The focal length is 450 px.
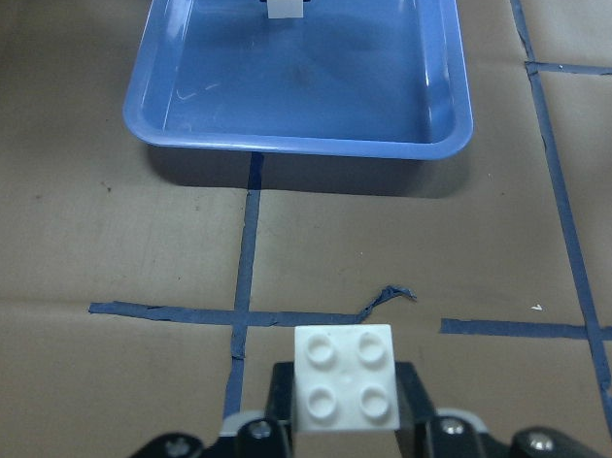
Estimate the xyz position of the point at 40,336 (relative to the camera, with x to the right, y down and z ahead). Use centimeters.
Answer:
(-17.5, 7.1, 29.9)

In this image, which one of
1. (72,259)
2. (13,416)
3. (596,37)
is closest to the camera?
(13,416)

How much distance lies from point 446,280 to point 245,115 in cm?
20.9

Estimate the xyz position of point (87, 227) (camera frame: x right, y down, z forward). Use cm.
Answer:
(-16.0, -0.1, 33.2)

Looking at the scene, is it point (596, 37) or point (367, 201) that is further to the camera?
point (596, 37)

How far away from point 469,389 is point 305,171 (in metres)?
0.194

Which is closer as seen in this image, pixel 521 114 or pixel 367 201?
pixel 367 201

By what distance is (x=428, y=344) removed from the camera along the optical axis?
0.978 feet

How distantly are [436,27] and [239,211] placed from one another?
23.8cm

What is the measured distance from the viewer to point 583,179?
354mm

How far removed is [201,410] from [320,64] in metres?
0.298

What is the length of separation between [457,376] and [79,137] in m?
0.338

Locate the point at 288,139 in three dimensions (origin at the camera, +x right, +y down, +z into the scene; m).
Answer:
(-0.013, -0.066, 0.328)

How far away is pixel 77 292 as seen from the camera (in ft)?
1.022

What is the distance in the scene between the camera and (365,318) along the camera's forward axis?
1.002 ft

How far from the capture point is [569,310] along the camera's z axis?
30.8 centimetres

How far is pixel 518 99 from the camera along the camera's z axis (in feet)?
1.277

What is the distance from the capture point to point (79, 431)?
275mm

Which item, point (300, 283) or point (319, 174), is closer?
point (300, 283)

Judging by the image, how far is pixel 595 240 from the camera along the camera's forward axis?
33.1 cm

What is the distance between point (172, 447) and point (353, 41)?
15.40 inches

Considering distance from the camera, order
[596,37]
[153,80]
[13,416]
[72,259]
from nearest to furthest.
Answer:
[13,416], [72,259], [153,80], [596,37]

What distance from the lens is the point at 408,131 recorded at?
0.372 m
